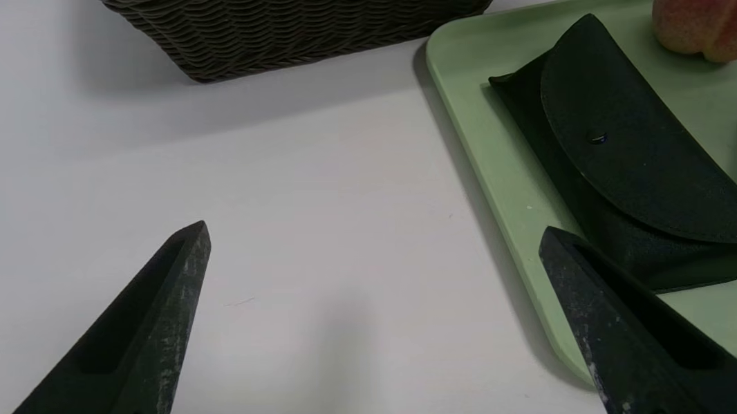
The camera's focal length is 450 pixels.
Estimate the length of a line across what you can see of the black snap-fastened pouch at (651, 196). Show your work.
Actual span ≈ 16.3 cm
Opposite edges: (534, 60), (724, 281)
Span in pixels = √((724 - 534)² + (281 - 60)²) = 291 px
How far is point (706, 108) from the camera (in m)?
0.28
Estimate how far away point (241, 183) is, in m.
0.28
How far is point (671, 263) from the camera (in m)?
0.22
